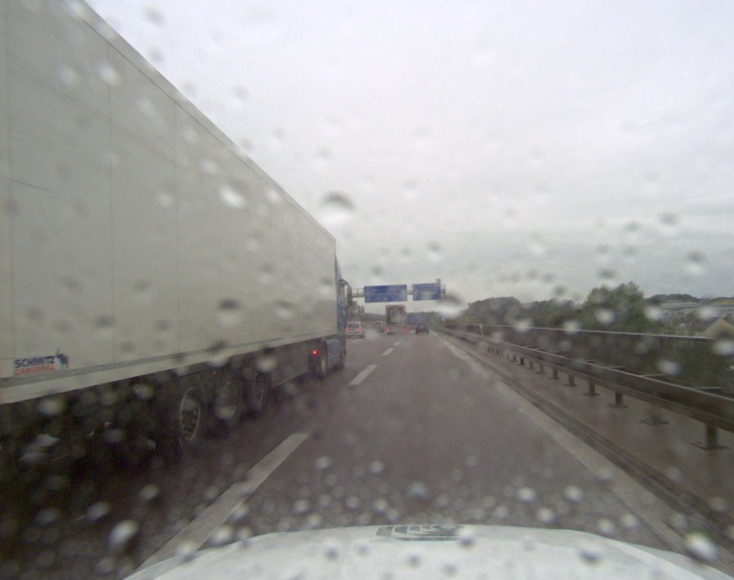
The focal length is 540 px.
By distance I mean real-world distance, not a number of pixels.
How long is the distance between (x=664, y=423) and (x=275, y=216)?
6.91 metres

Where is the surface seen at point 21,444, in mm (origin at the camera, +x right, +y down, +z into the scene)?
(-1871, 842, 3088)

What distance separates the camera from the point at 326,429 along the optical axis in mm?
7252

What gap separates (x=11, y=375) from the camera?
125 inches

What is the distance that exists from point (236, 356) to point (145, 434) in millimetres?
2834

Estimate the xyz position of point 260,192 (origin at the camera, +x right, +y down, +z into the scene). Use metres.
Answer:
(-1.65, -1.51, 8.86)

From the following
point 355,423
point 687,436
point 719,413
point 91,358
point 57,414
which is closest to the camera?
point 57,414

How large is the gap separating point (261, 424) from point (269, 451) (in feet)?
5.70

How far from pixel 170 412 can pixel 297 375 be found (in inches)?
277

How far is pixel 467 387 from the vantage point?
1132cm

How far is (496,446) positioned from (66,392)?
4225 mm

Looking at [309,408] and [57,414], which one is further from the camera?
[309,408]

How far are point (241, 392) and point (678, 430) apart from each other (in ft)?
19.0

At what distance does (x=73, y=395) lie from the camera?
4134 millimetres

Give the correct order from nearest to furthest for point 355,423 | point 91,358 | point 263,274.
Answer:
point 91,358, point 355,423, point 263,274

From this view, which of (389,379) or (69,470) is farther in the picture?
(389,379)

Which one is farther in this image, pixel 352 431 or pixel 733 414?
pixel 352 431

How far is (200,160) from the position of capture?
6488 mm

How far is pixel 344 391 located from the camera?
37.1 ft

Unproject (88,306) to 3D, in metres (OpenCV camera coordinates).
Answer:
(-2.02, 0.13, 4.17)

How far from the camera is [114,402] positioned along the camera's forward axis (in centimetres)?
456

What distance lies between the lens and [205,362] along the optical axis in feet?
21.4

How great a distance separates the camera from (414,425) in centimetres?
736
